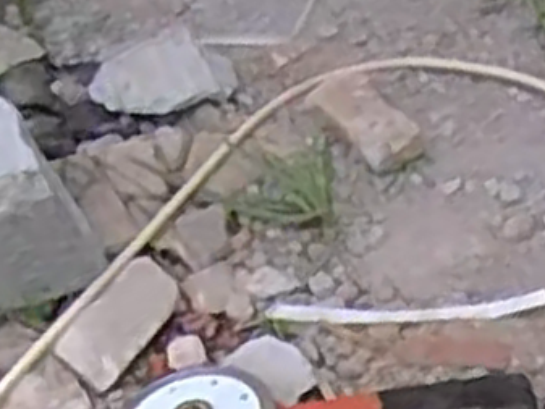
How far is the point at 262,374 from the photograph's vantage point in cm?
87.6

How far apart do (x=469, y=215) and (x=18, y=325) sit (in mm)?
368

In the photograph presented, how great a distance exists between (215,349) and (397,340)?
136 mm

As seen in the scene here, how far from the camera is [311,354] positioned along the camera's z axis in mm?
893

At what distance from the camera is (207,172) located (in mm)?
990

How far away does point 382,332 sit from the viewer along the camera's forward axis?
910mm

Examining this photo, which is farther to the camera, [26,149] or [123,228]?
[123,228]

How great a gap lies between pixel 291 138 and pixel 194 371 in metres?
0.25

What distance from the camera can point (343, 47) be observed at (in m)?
1.12

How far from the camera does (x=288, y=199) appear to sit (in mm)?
992

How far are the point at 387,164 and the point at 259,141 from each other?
0.11 meters

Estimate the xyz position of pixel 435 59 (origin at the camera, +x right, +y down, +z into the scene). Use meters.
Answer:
(0.151, -0.134, 1.104)

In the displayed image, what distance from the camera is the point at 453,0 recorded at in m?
1.15

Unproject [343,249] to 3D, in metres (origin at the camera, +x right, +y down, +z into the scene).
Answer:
(0.057, 0.036, 0.963)

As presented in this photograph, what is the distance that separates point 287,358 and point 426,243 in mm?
157

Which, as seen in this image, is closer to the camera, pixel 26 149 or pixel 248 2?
pixel 26 149

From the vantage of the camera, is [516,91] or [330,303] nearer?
[330,303]

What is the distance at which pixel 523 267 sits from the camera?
942mm

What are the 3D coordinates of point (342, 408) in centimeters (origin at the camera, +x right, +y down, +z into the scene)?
(4.6, 13.6, 81.5)

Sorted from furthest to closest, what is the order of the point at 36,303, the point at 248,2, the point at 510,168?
the point at 248,2 → the point at 510,168 → the point at 36,303

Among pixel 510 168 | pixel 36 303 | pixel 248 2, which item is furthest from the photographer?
pixel 248 2

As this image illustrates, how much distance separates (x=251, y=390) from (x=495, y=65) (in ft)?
1.39

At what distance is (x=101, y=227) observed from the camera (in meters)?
0.94
